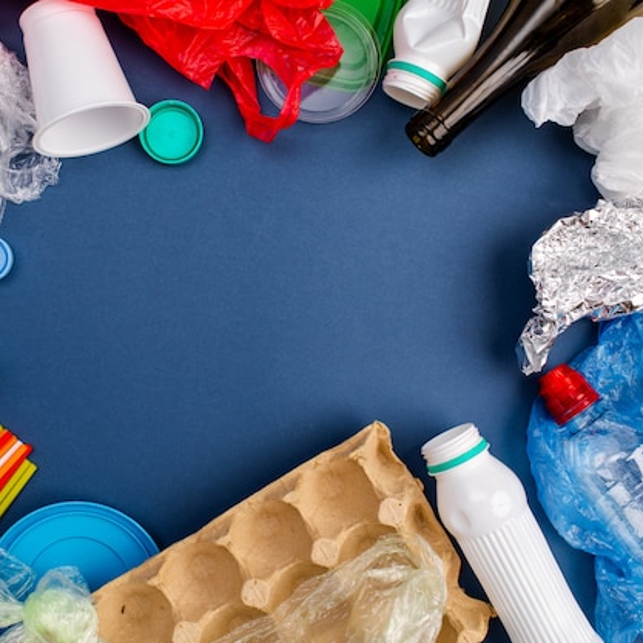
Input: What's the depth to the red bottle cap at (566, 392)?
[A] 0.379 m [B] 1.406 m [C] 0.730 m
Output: [C] 0.730 m
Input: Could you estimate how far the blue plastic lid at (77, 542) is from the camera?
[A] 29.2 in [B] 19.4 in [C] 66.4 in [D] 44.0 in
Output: [A] 29.2 in
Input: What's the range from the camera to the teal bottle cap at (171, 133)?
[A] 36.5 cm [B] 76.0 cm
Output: [B] 76.0 cm
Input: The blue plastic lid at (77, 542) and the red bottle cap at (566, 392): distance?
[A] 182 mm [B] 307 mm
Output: [B] 307 mm
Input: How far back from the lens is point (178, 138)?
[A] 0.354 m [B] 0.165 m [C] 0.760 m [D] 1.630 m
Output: [C] 0.760 m
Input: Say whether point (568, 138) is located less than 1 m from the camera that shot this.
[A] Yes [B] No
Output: [A] Yes
